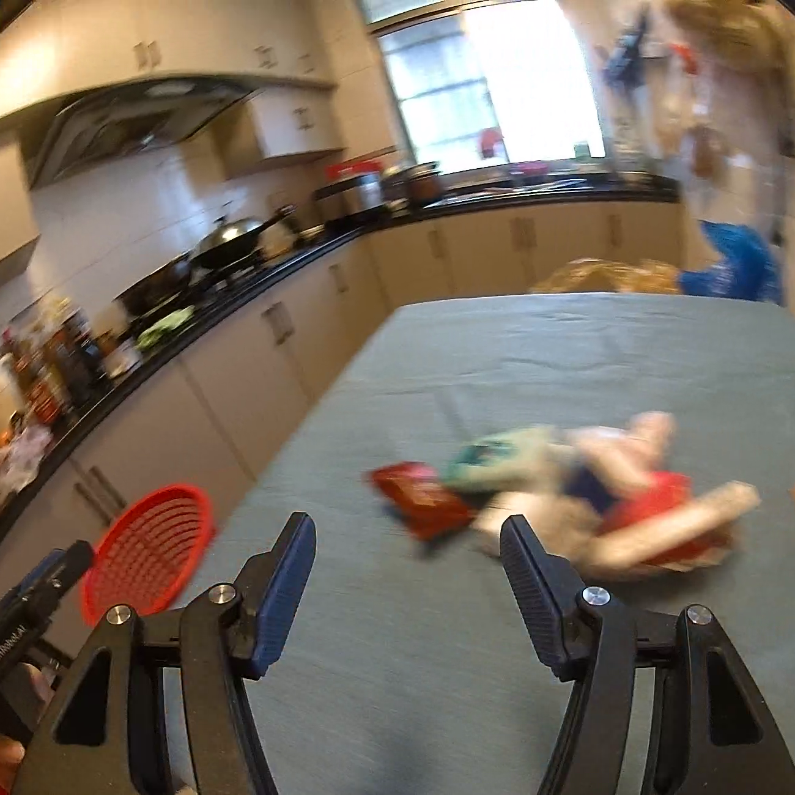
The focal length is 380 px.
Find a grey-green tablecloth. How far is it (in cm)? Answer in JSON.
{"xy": [536, 354], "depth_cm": 41.8}
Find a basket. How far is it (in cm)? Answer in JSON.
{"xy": [148, 550], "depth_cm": 38.6}
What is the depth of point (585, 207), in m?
1.203
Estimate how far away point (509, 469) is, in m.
0.242
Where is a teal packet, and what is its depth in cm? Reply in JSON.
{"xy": [499, 459], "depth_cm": 25.3}
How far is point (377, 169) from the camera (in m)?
1.670
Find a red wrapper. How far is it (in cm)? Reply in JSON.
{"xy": [419, 496], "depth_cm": 25.6}
